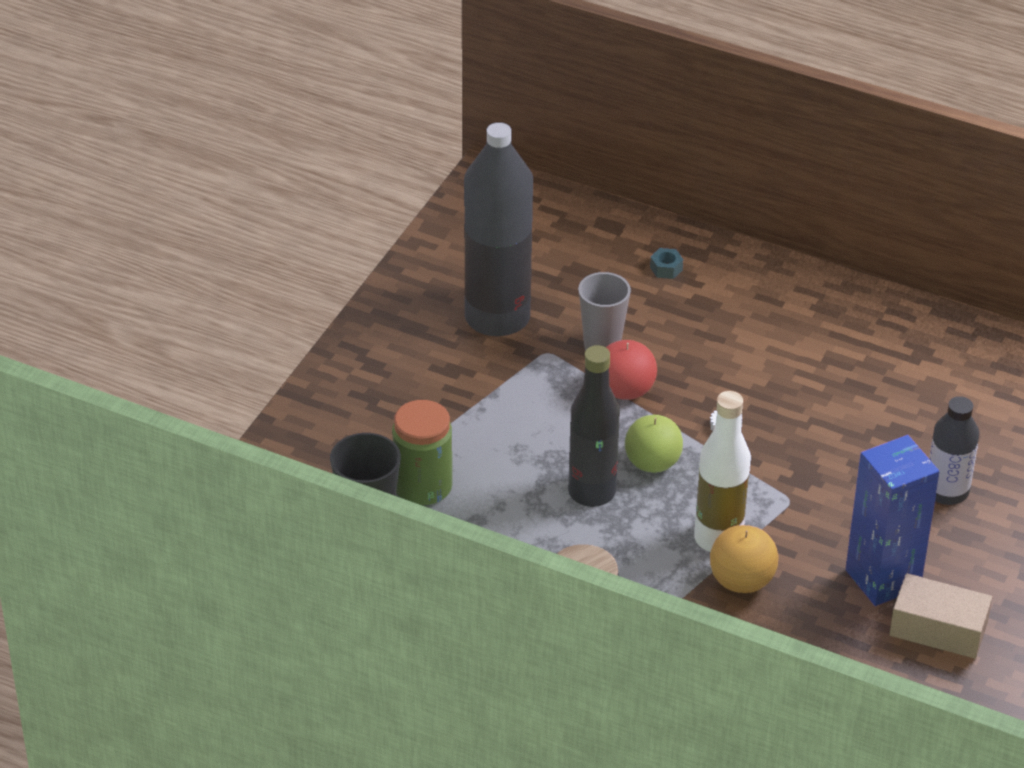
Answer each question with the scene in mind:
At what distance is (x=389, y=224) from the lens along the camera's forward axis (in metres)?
5.407

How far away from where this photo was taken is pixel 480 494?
3.571 meters

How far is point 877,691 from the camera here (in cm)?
263.4

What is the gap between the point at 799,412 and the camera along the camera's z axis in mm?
3685

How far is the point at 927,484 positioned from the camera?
131.12 inches

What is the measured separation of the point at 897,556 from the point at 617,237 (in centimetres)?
74.2

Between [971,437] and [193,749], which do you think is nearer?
[193,749]

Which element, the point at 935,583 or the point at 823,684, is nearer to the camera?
the point at 823,684

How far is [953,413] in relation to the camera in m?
3.481

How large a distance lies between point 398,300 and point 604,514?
47.7 cm

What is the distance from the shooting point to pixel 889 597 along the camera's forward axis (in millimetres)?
3443

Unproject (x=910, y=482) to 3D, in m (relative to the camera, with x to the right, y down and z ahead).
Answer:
(0.461, 0.114, 3.312)

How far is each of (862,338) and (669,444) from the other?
1.237ft

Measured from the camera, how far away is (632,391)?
3660 mm

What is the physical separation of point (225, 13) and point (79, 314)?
94.7 centimetres

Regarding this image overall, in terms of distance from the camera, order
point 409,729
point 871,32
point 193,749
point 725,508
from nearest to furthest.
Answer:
point 409,729 < point 193,749 < point 725,508 < point 871,32

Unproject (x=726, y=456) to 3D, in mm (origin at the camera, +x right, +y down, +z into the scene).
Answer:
(254, 86, 3398)
